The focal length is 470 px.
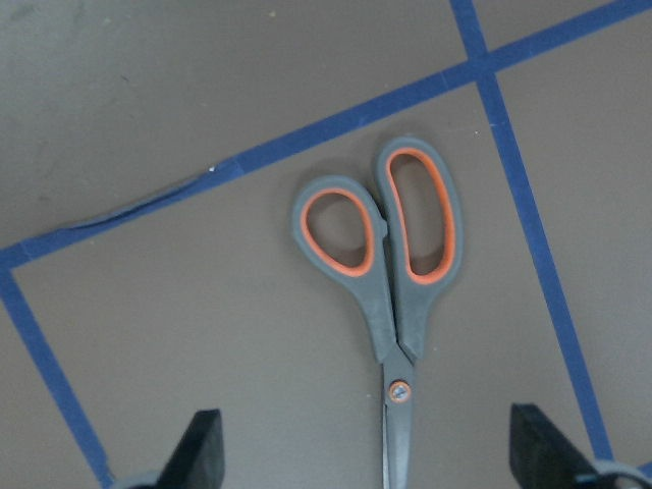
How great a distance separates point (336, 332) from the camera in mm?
232

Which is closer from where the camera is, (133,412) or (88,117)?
(88,117)

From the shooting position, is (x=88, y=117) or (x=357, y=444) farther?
(x=357, y=444)

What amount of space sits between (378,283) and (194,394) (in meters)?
0.10

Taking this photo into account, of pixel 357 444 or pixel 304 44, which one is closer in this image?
pixel 304 44

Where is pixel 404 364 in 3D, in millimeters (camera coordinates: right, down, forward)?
(37, 57, 229)

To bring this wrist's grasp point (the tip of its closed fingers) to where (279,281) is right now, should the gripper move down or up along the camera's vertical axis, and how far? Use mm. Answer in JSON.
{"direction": "up", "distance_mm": 41}

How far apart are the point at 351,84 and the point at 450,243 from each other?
8.7cm

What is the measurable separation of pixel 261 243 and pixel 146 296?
59 millimetres

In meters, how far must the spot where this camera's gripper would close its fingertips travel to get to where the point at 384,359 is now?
0.07

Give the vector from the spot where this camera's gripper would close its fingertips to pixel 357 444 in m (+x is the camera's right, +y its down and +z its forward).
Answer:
(0.003, 0.043, 0.081)

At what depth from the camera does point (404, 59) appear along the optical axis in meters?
0.21

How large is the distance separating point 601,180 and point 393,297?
11.8cm

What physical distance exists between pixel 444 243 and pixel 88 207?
166mm

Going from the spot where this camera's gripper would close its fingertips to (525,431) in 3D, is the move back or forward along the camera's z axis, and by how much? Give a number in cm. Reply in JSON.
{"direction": "back", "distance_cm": 2.6}

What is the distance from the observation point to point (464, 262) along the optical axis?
0.23 meters

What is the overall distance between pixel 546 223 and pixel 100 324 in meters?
0.22

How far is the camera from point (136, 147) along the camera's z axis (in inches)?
8.31

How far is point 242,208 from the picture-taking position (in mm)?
219

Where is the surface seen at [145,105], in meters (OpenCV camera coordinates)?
(-0.081, -0.062, 0.209)

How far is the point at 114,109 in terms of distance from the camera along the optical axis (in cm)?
20.8

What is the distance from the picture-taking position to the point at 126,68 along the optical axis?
8.11 inches

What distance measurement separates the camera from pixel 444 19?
0.21m

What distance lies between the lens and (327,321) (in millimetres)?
230

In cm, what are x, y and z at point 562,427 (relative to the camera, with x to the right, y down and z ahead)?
(12.5, 9.6, 25.0)
